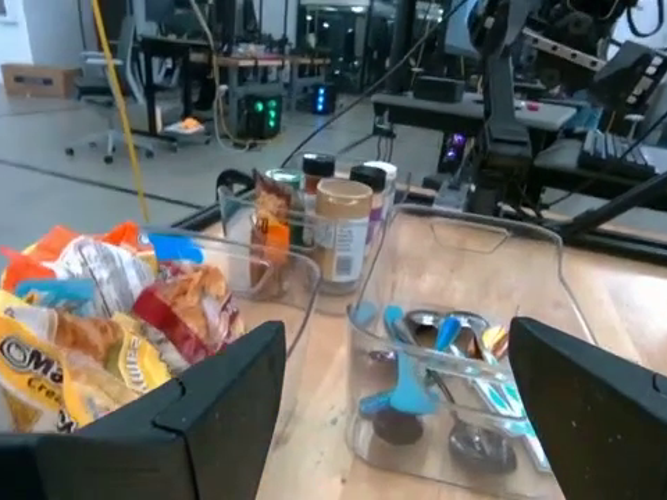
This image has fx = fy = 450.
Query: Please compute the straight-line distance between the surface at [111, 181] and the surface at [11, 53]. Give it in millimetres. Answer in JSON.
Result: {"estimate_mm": 3052}
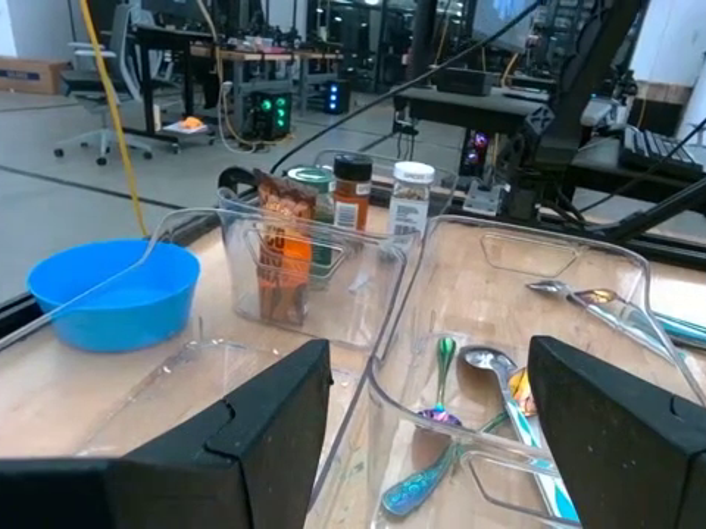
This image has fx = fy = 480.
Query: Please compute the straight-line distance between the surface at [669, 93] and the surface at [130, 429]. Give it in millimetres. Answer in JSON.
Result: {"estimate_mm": 4328}
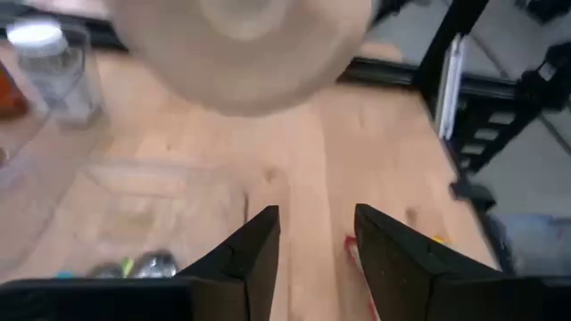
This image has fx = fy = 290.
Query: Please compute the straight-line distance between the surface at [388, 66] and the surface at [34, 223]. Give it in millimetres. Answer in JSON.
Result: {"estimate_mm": 515}
